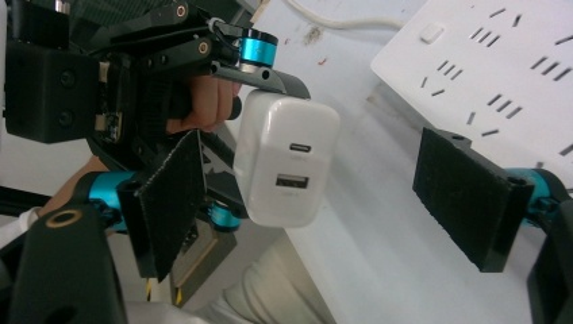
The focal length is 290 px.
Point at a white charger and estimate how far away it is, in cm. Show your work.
Pixel: (289, 124)
Opposite edges: (269, 226), (295, 98)
Span in pixels = sqrt((295 - 269)^2 + (226 - 98)^2) = 131 px
Actual span: about 4.8 cm
Distance from the camera = focal length * actual span / span in pixels = 290 * 4.8 / 131 = 10.6 cm
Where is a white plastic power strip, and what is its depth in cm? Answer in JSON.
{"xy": [476, 61], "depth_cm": 17.3}
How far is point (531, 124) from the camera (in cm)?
14.3
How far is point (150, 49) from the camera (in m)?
0.153
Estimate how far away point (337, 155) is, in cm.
26.4
